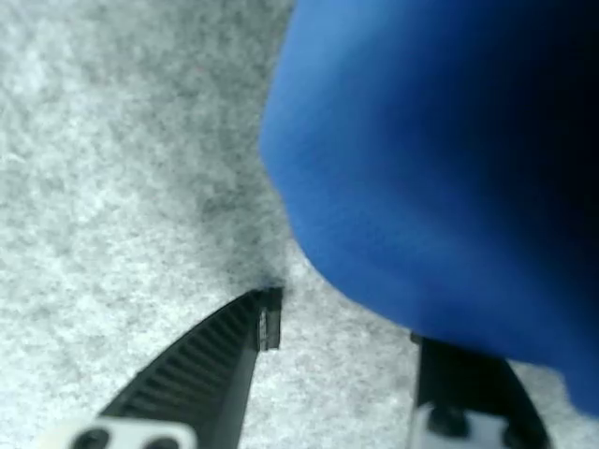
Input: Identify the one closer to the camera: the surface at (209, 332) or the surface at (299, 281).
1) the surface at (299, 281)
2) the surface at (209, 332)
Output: 2)
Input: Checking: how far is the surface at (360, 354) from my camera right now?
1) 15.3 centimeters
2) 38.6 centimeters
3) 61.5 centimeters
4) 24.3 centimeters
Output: 1)
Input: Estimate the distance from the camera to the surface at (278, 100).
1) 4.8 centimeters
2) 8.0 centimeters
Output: 2)
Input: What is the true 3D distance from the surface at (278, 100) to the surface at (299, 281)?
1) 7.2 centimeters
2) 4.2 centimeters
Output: 1)
